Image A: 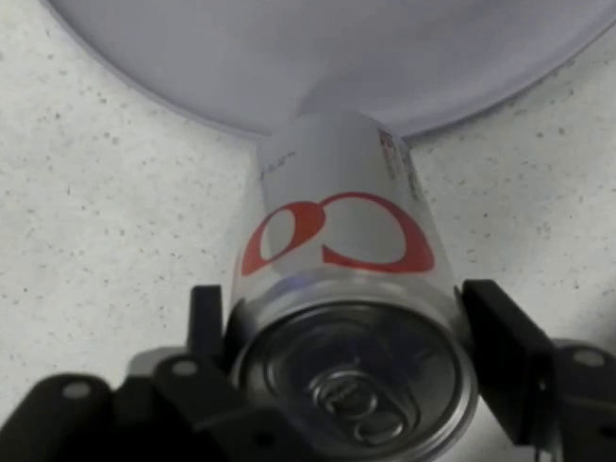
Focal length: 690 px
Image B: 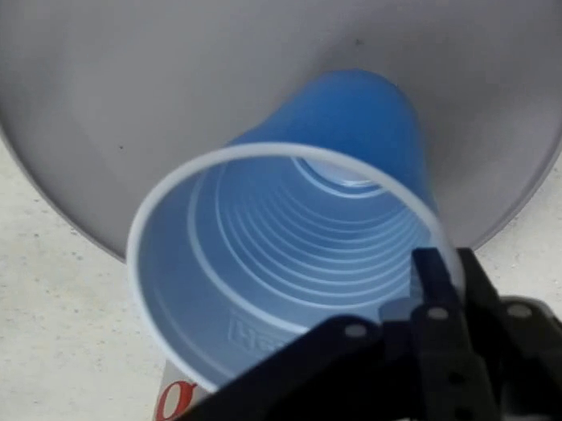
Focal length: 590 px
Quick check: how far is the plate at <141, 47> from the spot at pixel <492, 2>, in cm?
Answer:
15.3
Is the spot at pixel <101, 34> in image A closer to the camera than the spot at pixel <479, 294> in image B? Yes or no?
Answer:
No.
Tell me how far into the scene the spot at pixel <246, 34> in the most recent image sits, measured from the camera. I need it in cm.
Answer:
26.0
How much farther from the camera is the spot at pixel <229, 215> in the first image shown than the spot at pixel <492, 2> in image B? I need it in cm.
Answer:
8.9
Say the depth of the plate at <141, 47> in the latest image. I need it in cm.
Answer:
26.7
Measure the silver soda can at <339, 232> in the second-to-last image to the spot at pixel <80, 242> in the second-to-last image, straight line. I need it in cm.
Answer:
20.5
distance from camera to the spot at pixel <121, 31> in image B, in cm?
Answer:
26.2
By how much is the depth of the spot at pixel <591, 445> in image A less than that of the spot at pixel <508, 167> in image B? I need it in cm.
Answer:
19.6
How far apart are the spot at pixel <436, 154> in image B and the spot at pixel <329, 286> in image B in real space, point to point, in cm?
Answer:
11.3
